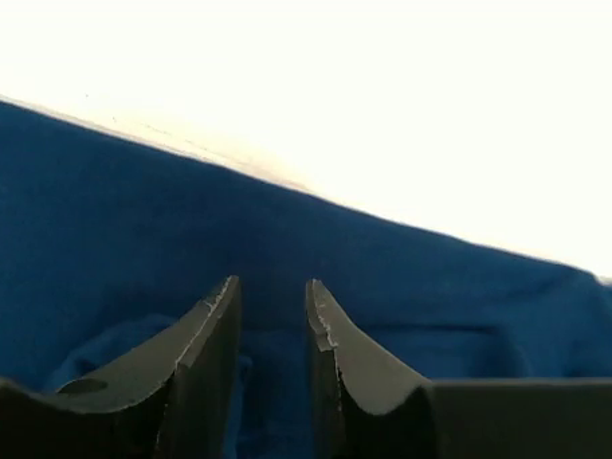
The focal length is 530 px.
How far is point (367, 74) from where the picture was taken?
0.206 m

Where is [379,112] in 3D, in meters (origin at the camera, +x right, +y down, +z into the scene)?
(0.028, -0.046, 0.206)

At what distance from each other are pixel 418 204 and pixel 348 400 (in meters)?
0.146

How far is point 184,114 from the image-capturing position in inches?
7.80

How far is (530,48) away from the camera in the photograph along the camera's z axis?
0.213 metres

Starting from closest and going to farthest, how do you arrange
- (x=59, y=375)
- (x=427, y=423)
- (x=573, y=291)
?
(x=427, y=423) < (x=59, y=375) < (x=573, y=291)

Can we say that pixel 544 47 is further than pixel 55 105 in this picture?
Yes

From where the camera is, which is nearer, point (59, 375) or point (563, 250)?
point (59, 375)

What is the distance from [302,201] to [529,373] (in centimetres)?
10.8

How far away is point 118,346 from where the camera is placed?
0.185m

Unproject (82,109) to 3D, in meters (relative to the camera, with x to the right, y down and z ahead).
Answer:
(-0.084, -0.045, 0.194)

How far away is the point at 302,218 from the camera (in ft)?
0.652

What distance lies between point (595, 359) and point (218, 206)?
0.524ft

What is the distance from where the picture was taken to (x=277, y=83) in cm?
20.2

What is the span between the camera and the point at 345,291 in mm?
201

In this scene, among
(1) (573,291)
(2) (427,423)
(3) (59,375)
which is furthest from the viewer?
(1) (573,291)

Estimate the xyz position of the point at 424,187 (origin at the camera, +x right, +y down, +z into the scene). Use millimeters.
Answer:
(47, -17, 208)

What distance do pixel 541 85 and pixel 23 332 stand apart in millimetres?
222

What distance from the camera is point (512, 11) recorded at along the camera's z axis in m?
0.212

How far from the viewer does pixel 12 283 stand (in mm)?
187

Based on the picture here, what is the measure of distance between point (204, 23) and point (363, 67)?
0.063m
